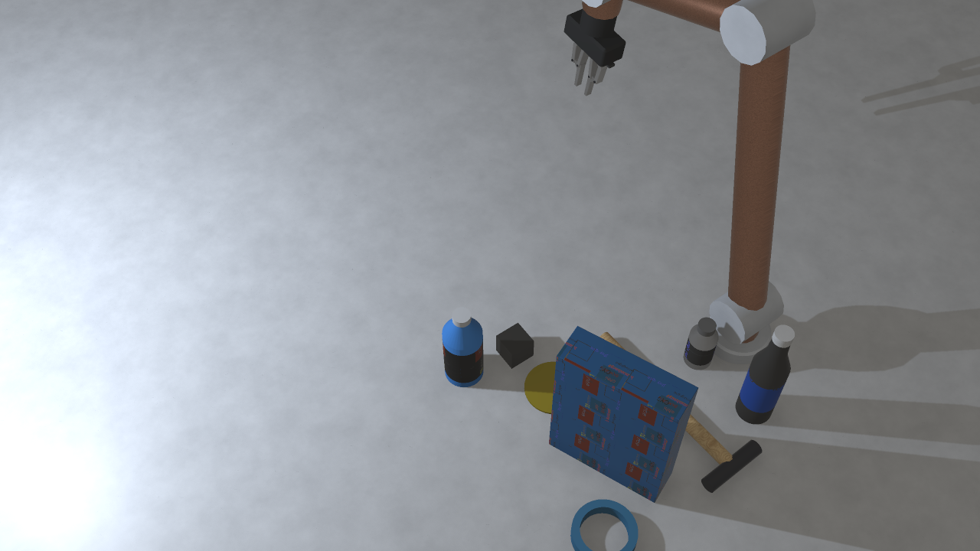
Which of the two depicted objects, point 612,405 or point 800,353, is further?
point 800,353

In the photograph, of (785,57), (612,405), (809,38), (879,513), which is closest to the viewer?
(785,57)

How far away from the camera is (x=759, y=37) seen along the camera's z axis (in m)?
1.31

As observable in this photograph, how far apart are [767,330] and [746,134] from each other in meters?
0.45

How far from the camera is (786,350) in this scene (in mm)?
1555

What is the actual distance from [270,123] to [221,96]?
13.7 cm

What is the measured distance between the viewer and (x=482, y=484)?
1.65 metres

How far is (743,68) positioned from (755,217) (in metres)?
0.26

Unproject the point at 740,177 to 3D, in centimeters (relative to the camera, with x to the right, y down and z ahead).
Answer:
(36.6, -14.4, 151.1)

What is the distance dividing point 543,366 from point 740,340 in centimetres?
33.3

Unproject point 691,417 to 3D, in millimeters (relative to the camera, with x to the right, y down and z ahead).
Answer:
(329, 232, 1690)

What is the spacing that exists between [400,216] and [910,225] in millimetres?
967

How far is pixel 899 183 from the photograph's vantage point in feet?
6.62

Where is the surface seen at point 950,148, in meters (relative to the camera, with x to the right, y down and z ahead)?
(0.921, -0.253, 2.069)

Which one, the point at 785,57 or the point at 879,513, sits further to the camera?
the point at 879,513

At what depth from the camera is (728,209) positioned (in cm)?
198.0

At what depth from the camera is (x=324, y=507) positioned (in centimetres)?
162.7

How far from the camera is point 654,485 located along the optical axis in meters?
1.58

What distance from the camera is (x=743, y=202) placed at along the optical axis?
5.047ft

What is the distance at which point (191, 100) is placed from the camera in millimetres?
2162

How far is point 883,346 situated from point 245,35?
4.812 ft

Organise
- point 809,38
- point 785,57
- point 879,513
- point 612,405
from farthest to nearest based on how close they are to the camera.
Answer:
point 809,38 → point 879,513 → point 612,405 → point 785,57

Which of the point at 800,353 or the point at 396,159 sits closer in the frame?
the point at 800,353
